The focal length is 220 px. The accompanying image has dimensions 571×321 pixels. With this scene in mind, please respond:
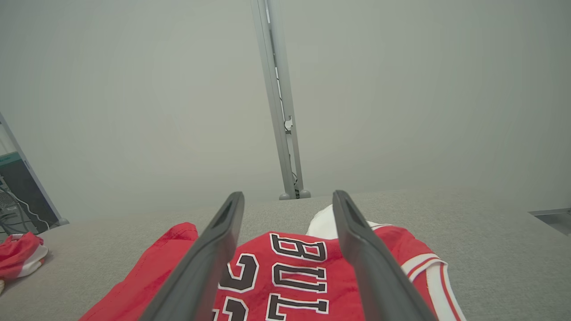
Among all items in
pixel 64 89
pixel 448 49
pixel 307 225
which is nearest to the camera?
pixel 307 225

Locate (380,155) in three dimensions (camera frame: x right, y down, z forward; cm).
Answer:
(30.0, -1.6, 68.8)

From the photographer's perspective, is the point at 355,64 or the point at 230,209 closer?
the point at 230,209

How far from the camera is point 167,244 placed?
0.979ft

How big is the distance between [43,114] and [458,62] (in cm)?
129.9

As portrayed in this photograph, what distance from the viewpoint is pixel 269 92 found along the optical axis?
0.650m

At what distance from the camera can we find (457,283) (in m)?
0.219

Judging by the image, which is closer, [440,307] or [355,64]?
[440,307]

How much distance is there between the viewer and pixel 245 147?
2.321 ft

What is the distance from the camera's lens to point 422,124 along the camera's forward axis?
0.640 meters

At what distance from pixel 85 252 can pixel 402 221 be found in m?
0.535

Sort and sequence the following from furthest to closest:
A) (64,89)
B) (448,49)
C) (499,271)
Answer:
(64,89), (448,49), (499,271)

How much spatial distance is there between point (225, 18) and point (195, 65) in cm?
15.5

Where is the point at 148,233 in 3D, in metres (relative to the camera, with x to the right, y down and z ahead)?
(-0.255, 0.137, 0.404)

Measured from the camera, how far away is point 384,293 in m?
0.061

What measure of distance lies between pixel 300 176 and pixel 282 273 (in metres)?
0.530

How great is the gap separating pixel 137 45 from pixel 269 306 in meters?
0.748

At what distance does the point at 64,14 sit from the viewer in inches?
23.28

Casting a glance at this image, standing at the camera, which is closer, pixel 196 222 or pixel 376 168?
pixel 196 222

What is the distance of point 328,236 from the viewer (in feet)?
0.973

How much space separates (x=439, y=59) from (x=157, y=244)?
0.765 meters

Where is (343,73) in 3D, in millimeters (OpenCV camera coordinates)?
(165, -247, 618)

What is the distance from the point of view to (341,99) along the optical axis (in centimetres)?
64.4
